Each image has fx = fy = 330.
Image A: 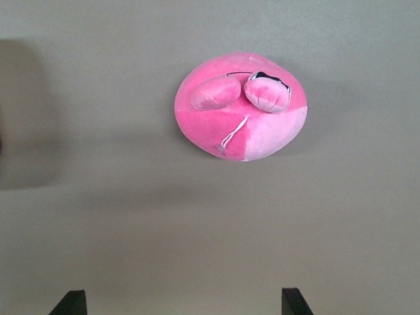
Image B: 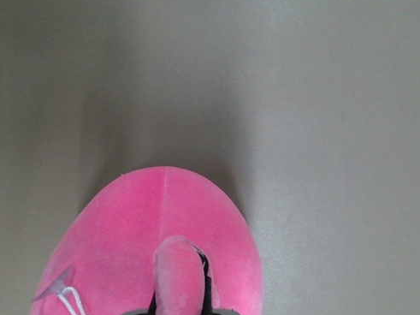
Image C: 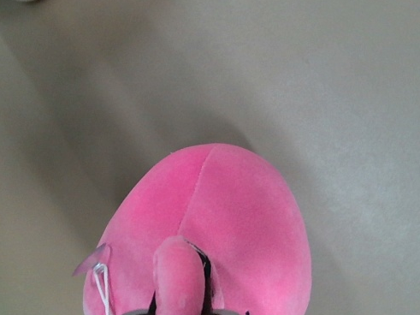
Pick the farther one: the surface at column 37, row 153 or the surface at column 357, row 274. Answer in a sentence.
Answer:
Given the surface at column 37, row 153 and the surface at column 357, row 274, the farther one from the lens is the surface at column 37, row 153.
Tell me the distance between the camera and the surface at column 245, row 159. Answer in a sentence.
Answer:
The camera sees the surface at column 245, row 159 at a depth of 22.1cm.
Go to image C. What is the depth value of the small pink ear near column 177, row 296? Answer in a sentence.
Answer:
The image puts the small pink ear near column 177, row 296 at a depth of 11.6cm.
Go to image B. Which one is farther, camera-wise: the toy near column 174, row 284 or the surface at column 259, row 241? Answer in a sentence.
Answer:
Between the toy near column 174, row 284 and the surface at column 259, row 241, the greater distance from the camera belongs to the surface at column 259, row 241.
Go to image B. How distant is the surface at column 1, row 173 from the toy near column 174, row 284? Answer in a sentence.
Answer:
The direct distance between the toy near column 174, row 284 and the surface at column 1, row 173 works out to 26.1cm.
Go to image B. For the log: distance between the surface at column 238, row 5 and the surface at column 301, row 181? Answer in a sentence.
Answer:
Taking depth into account, the surface at column 238, row 5 and the surface at column 301, row 181 are 17.1cm apart.
